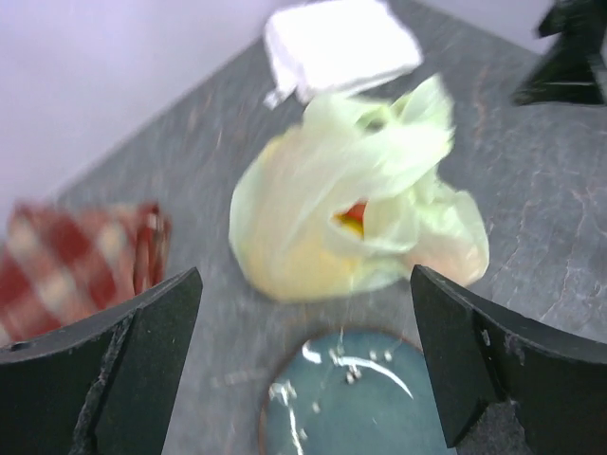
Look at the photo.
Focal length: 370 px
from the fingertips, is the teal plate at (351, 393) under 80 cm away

Yes.

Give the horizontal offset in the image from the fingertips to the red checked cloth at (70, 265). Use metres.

Left 0.304 m.

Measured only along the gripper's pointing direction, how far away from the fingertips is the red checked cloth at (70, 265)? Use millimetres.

184 mm.

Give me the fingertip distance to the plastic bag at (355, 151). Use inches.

6.1 in.

